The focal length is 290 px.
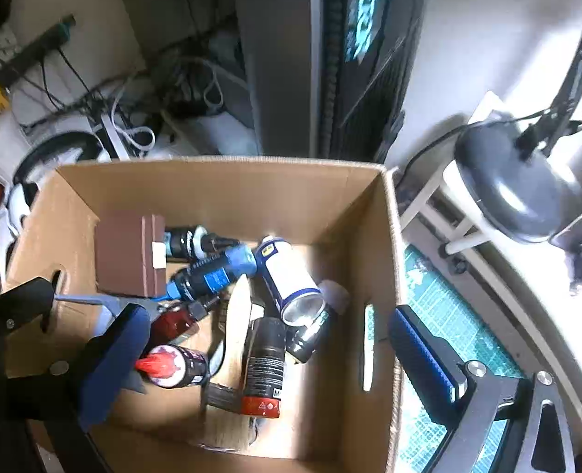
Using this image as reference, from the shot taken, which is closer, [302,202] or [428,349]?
[428,349]

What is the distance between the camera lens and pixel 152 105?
0.612 m

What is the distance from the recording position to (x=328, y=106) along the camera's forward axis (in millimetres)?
221

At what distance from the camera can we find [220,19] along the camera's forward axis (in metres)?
0.539

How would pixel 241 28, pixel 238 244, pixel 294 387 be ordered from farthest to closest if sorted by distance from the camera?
pixel 238 244
pixel 294 387
pixel 241 28

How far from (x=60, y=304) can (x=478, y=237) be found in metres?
0.489

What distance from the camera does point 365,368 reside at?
22.0 centimetres

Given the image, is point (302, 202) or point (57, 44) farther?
point (57, 44)

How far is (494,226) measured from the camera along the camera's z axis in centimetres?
21.2

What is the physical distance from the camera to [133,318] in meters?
0.088

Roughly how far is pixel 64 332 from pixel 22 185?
26.0 centimetres

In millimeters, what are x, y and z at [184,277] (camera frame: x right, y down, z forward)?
(-115, 46, 292)

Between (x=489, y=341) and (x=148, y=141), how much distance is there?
695mm

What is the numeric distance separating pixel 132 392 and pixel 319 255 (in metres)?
0.281

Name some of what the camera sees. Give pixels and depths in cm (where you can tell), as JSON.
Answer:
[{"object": "desk lamp", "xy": [515, 188]}, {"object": "box", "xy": [223, 192], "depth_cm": 25.7}, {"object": "dark computer tower", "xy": [339, 44], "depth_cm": 17.1}, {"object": "brown case", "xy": [126, 252], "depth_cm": 26.6}, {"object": "spray can", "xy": [291, 280], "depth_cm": 25.8}, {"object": "red-capped bottle", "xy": [172, 364], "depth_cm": 19.7}]

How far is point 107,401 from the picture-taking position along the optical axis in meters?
0.062

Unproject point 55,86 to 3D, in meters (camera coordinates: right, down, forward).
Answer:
(-0.530, -0.343, 0.417)

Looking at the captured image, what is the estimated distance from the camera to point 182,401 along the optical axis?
261mm
